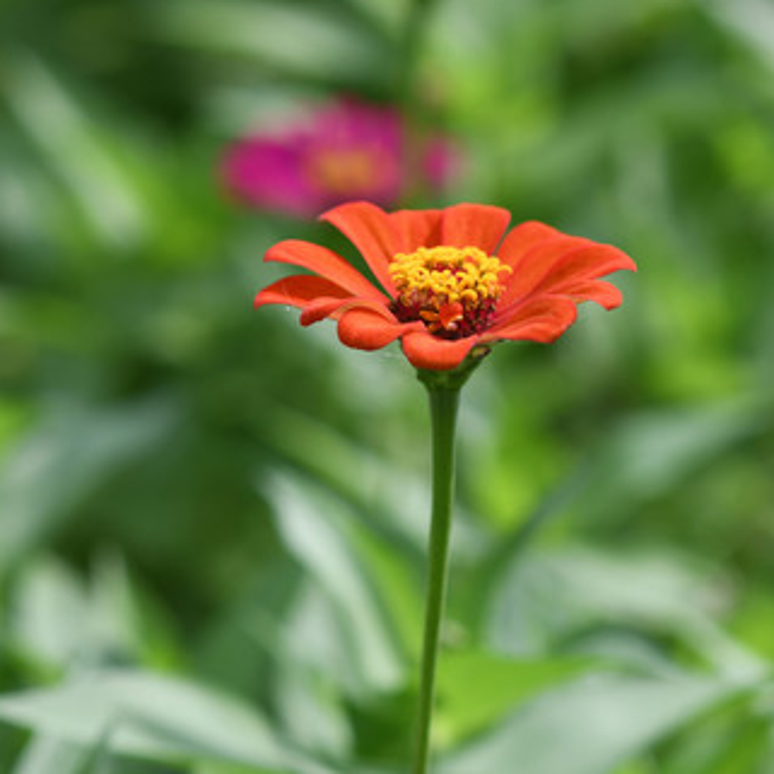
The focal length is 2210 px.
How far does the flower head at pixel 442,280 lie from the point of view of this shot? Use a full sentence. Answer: Seen from the camera, the flower head at pixel 442,280 lies at a depth of 34.2 centimeters.
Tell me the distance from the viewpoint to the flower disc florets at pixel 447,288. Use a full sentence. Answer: Measured from the camera, the flower disc florets at pixel 447,288 is 34.2 centimeters away.
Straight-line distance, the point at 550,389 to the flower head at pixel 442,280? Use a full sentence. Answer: Going straight from the point at 550,389 to the flower head at pixel 442,280 covers 29.5 centimeters.
